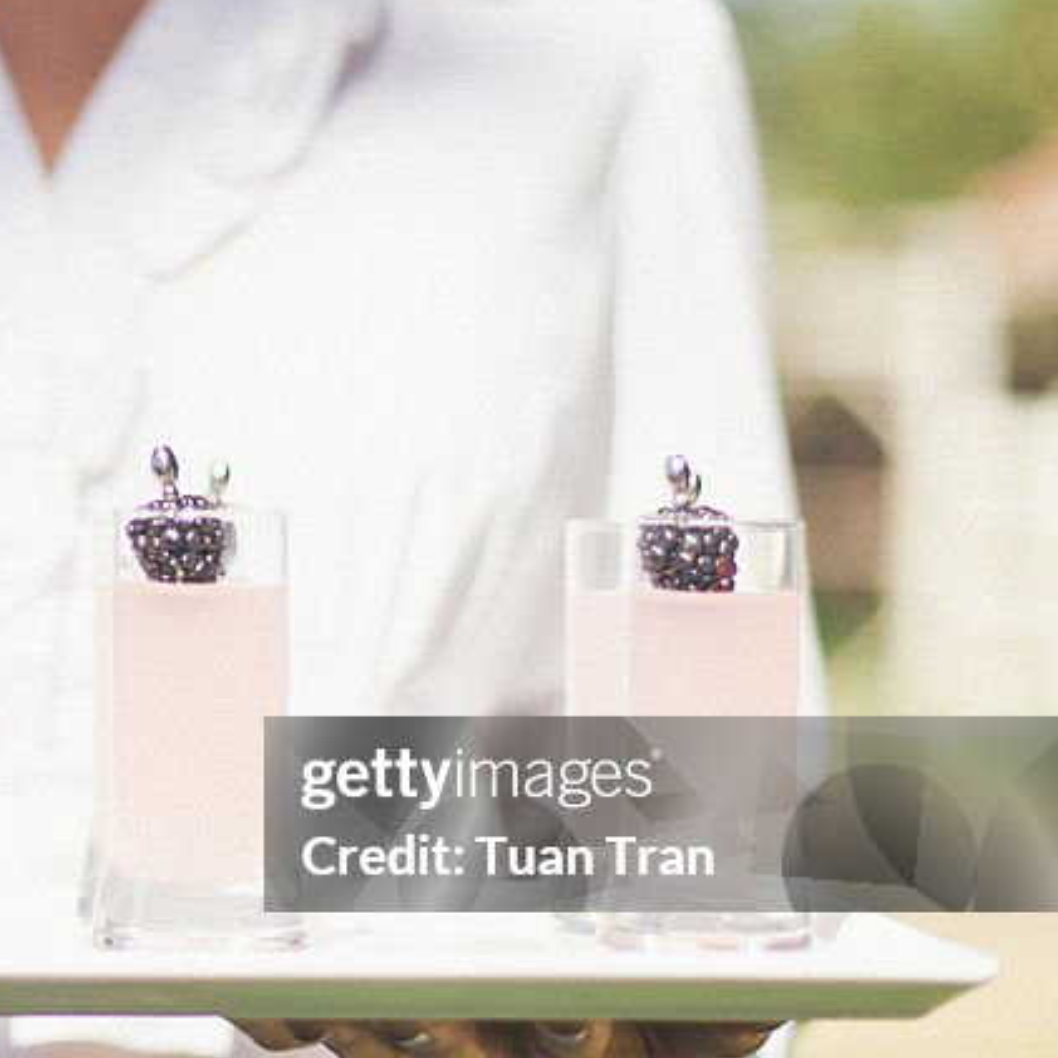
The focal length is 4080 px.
1. the depth at the clear glass tumbler located at column 189, row 725 (metres)?
0.868 metres.
2. what depth is the white shirt sleeve located at column 699, row 418 at
Give it in metres.
0.971 metres.
3. Checking: how far is the spot at pixel column 679, row 451 from my camera right now (metres)?
0.968 metres.
4. How far does the camera sit from the spot at pixel column 312, row 38 (metres)?
0.991 metres.
